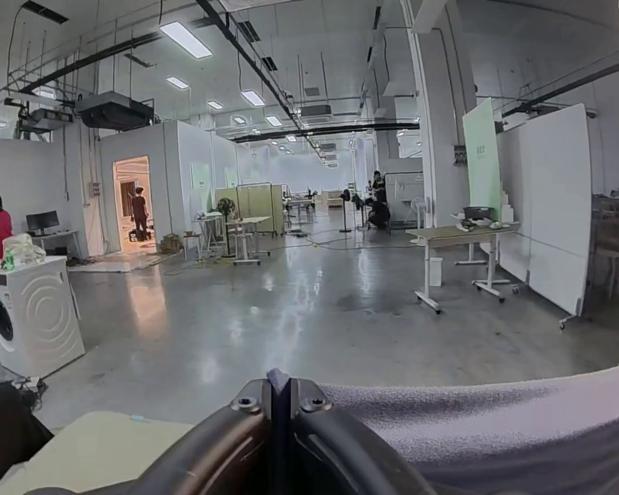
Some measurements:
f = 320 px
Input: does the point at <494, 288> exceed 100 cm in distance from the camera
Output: Yes.
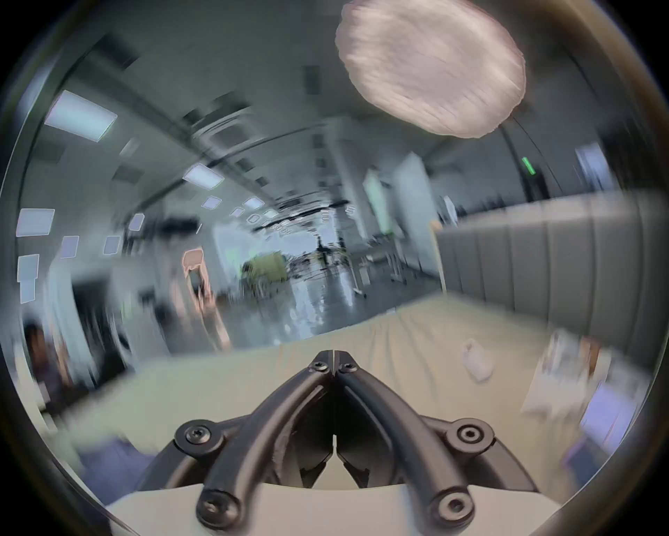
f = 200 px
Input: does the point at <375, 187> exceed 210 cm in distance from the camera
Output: Yes.
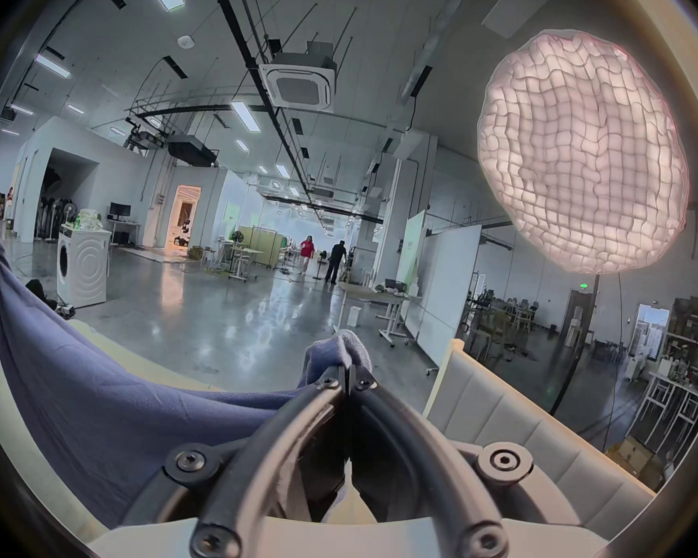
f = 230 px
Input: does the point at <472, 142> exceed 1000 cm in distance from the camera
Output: No.
